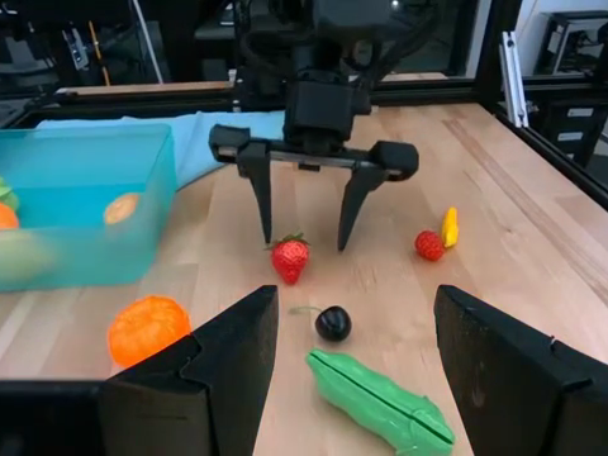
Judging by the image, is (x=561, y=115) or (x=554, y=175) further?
(x=561, y=115)

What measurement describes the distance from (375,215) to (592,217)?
224 mm

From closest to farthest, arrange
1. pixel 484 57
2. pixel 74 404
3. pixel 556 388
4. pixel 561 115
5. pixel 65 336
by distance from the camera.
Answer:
1. pixel 74 404
2. pixel 556 388
3. pixel 65 336
4. pixel 484 57
5. pixel 561 115

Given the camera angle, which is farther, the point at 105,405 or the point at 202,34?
the point at 202,34

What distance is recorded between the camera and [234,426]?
0.233 ft

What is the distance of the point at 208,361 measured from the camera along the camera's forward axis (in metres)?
0.07

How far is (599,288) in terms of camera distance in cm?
32.5

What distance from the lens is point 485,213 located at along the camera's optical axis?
416 millimetres

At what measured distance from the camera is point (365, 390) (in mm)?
230

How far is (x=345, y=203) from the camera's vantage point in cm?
35.7

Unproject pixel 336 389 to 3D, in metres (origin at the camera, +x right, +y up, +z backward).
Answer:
(0.019, -0.094, -0.236)

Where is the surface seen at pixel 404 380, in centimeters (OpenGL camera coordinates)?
(6.5, -9.9, -26.2)

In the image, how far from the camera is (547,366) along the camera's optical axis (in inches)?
2.45

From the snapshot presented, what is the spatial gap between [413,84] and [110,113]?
49.6cm

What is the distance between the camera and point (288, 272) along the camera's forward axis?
33.5 centimetres

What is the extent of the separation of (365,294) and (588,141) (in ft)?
2.09

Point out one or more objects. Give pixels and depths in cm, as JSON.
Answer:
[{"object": "strawberry", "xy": [289, 259], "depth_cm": 33.3}]

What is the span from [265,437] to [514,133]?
54.8cm
